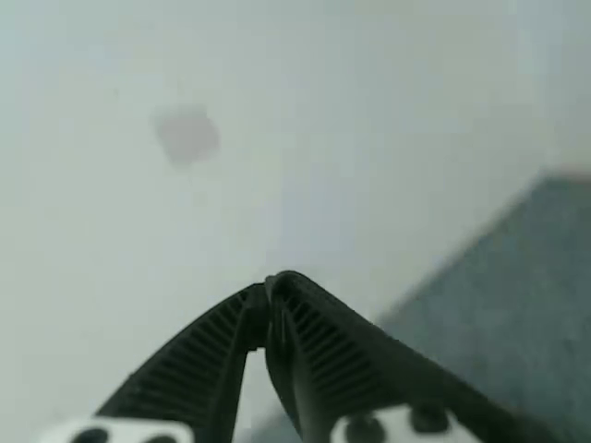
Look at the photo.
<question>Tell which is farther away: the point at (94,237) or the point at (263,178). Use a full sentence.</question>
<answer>Seen from the camera, of the point at (94,237) and the point at (263,178) the further one is the point at (263,178).</answer>
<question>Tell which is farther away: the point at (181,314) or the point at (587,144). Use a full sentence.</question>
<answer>Seen from the camera, of the point at (181,314) and the point at (587,144) the further one is the point at (587,144).</answer>
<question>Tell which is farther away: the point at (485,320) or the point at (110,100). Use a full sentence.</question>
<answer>Seen from the camera, of the point at (485,320) and the point at (110,100) the further one is the point at (485,320).</answer>
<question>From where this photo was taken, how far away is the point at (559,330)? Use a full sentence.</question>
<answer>The camera's distance to the point at (559,330) comes out to 44.9cm.</answer>
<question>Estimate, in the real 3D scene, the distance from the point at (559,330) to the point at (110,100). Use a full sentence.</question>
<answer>The estimated distance from the point at (110,100) to the point at (559,330) is 51.5cm.</answer>
